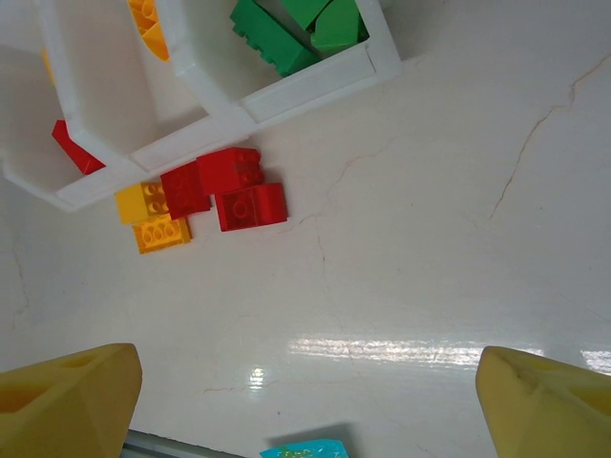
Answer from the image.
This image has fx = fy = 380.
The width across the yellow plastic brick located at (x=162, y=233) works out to 3 centimeters.
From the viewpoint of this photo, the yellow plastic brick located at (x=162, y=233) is 36 centimeters away.
